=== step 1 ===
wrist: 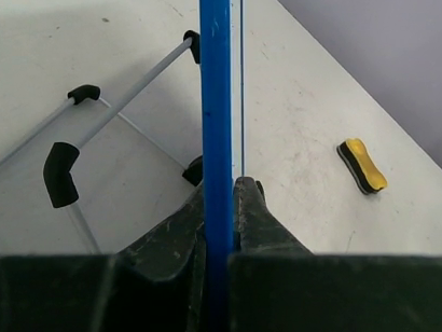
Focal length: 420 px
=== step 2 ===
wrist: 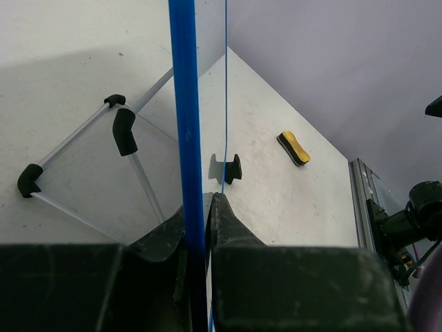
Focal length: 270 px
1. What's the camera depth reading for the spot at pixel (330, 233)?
Roughly 43.5 cm
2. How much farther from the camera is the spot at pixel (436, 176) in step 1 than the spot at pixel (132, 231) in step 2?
45.0 cm
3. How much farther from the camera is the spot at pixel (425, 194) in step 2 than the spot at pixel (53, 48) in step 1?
13.8 cm
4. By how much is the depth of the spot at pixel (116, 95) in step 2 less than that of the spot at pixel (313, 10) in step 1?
43.6 cm
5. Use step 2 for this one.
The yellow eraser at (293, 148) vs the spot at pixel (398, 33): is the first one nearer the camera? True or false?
True
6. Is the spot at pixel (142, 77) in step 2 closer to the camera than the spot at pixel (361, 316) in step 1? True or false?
False
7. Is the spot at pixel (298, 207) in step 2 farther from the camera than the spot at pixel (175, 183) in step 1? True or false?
True
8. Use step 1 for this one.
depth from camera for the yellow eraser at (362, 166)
Roughly 50.6 cm
